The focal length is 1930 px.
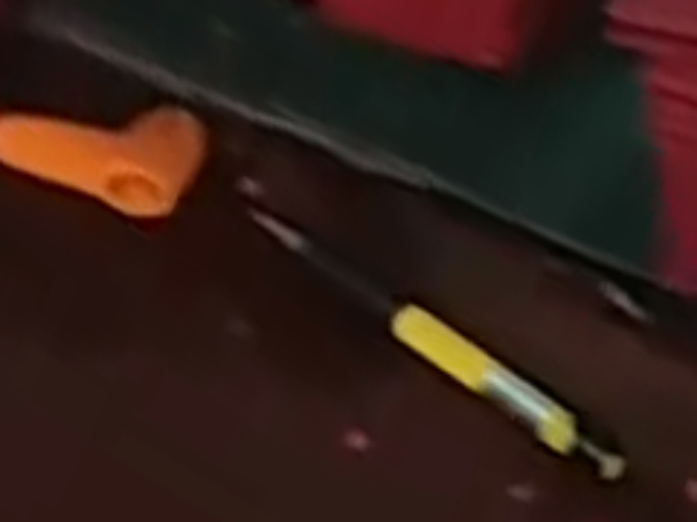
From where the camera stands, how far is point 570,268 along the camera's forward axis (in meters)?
0.55

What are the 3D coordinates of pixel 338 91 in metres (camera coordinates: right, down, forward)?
(-0.003, -0.053, 0.603)

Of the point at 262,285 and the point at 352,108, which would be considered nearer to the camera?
the point at 262,285

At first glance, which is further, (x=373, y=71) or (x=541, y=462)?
(x=373, y=71)

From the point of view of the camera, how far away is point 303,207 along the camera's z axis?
563mm

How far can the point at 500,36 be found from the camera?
1.922 ft

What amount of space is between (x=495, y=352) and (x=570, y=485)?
44 millimetres

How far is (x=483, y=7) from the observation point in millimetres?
584

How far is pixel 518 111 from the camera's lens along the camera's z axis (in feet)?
1.91

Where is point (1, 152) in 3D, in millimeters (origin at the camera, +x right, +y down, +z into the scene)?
(-102, -32, 565)

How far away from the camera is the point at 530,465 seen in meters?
0.51

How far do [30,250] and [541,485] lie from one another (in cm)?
15.5

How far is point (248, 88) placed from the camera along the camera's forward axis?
0.61 meters

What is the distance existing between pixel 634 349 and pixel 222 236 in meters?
0.12

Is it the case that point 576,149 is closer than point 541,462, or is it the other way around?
point 541,462

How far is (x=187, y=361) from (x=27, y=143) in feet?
0.28

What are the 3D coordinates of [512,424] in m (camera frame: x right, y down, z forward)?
(0.044, 0.044, 0.515)

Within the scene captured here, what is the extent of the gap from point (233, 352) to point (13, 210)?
0.251 ft

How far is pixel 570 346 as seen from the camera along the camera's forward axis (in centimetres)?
52.7

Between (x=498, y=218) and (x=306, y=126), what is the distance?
0.243 ft

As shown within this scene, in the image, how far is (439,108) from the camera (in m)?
0.59
